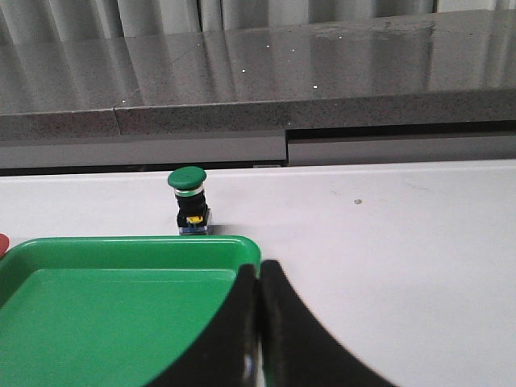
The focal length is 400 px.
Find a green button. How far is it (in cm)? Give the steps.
Location: (187, 177)
Opposite edges: (168, 178), (205, 178)
Span in pixels = 205 − 168 = 37 px
Actual span ≈ 3.6 cm
Depth = focal length × actual span / span in pixels = 400 × 3.6 / 37 = 38.9 cm
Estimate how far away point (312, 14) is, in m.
1.004
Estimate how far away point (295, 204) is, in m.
0.470
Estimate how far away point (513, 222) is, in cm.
40.8
